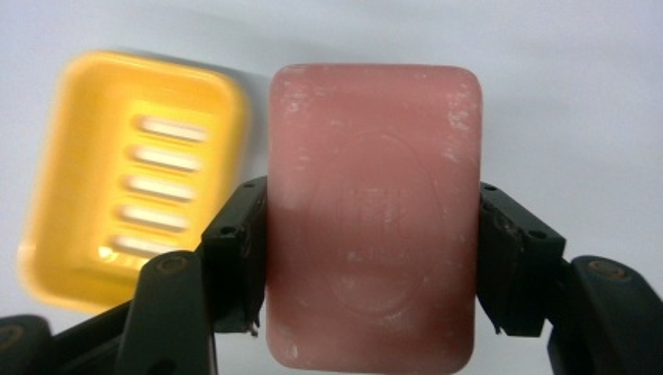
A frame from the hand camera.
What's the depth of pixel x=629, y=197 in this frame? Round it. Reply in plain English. Pixel x=629, y=197 appears at a camera distance of 8 inches.
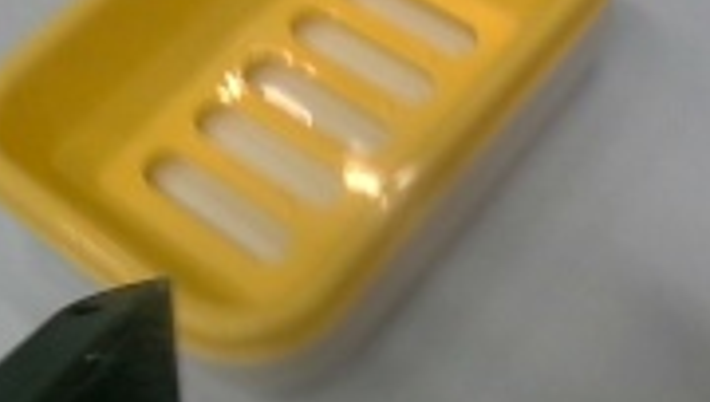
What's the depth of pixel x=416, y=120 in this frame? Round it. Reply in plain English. Pixel x=416, y=120 appears at a camera distance of 8 inches.
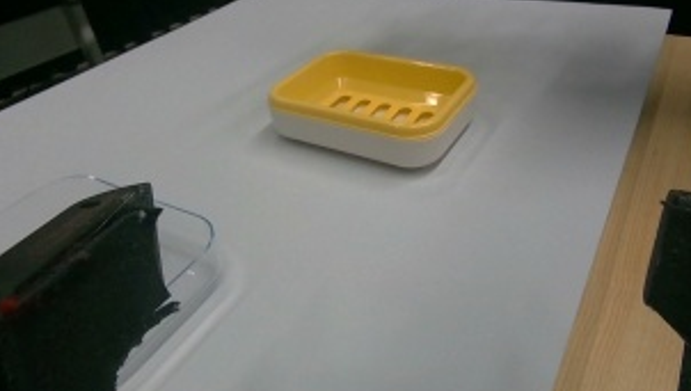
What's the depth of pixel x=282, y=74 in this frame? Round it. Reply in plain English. Pixel x=282, y=74 appears at a camera distance of 18 inches.
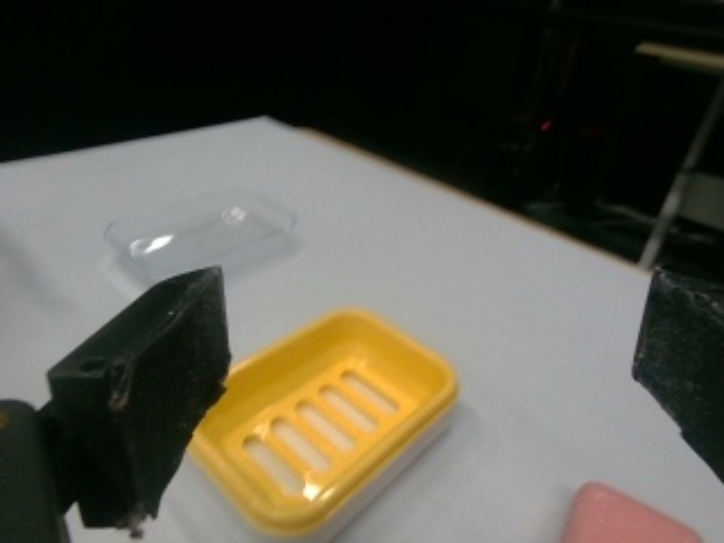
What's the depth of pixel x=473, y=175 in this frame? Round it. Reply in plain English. Pixel x=473, y=175 appears at a camera distance of 64 inches.
